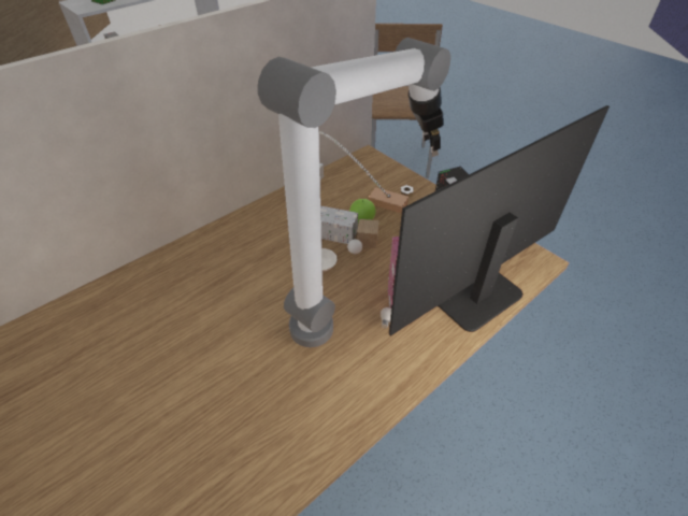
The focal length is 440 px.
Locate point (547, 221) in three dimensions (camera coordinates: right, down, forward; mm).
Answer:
(548, -97, 1198)

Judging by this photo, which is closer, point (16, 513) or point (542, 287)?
point (16, 513)

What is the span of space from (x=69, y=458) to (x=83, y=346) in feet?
0.92

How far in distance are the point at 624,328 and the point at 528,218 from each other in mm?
1468

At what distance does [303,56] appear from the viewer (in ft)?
4.30

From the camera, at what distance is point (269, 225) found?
1406 millimetres

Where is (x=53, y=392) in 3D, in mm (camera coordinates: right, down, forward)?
(-662, 307, 1013)

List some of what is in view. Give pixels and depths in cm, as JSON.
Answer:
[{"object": "monitor", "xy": [482, 228], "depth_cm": 97.7}, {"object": "box", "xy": [338, 225], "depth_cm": 130.0}, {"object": "cube", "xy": [368, 232], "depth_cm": 129.1}]

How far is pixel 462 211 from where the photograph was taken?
34.57 inches

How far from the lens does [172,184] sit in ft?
4.11

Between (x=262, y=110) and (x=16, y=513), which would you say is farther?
(x=262, y=110)

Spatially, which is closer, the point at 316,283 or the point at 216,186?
the point at 316,283

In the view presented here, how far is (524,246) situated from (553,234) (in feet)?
5.33

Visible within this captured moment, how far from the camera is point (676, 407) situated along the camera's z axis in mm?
1885

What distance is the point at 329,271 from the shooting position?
1.27 meters

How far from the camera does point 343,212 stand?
1.33m

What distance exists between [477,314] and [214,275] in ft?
2.38

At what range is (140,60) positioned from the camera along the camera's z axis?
1.02 metres
